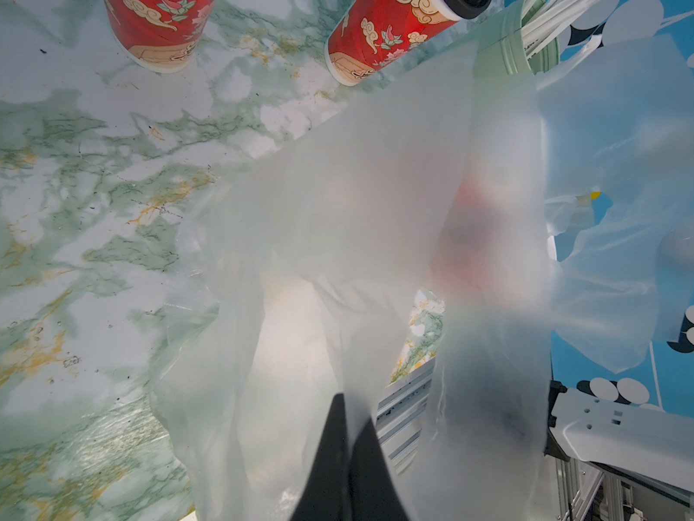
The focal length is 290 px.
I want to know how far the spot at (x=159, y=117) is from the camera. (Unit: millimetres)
247 mm.

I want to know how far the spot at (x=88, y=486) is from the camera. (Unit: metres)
0.23 m.

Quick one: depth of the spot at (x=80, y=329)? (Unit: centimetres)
22 cm.

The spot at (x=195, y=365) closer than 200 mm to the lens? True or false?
False.

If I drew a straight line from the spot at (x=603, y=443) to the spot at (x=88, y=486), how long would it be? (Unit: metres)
0.48 m.

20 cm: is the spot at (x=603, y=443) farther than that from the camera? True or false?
True.

